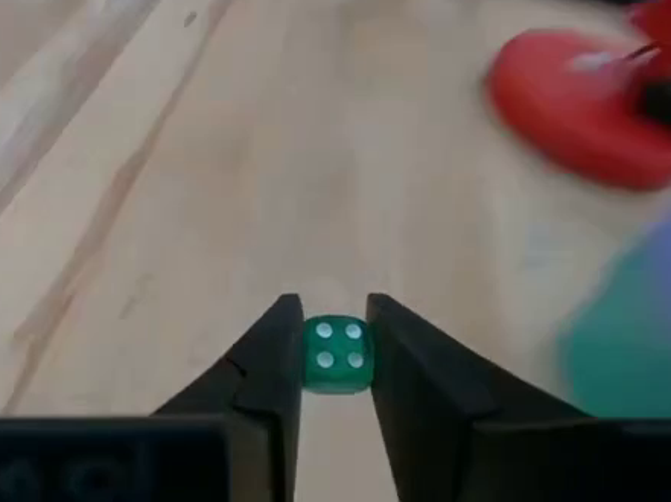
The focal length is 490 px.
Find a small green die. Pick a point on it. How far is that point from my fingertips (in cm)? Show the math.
Where the fingertips would meet: at (331, 315), depth ~ 10.9 cm
Small green die: at (333, 352), depth ~ 9.4 cm
Forward = object depth - fingertip depth = 9.4 - 10.9 = -1.5 cm
Right of the fingertips ~ -0.1 cm
Down from the fingertips ~ 0.4 cm
Distance = sqrt(forward**2 + right**2 + down**2) = sqrt((-1.5)**2 + (-0.1)**2 + 0.4**2) = 1.6 cm
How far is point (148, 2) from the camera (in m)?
0.34
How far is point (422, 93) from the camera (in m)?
0.32
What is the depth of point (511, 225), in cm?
25.9
